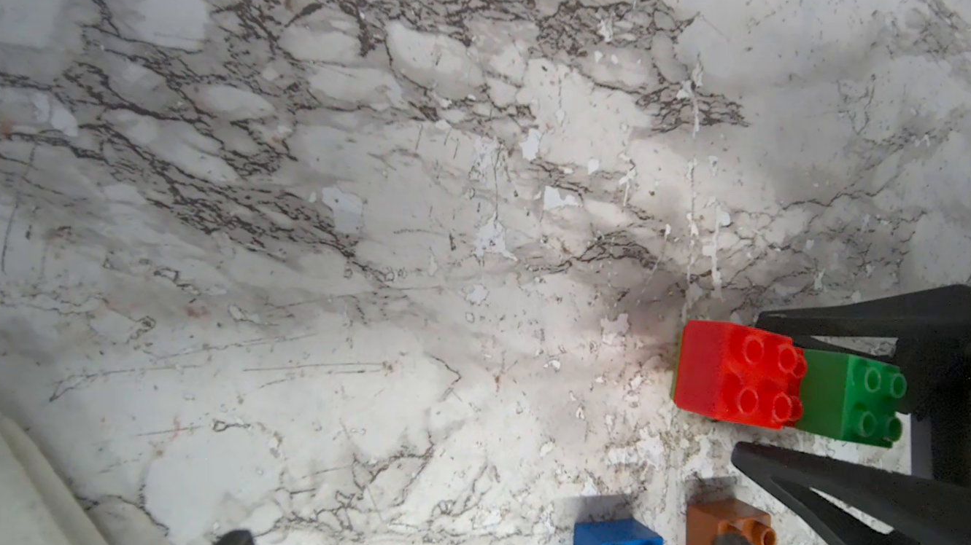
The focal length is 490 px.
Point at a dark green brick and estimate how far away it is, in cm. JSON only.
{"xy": [853, 399], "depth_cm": 18.4}
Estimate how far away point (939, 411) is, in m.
0.192
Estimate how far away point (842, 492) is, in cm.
16.9
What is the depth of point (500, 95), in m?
0.204
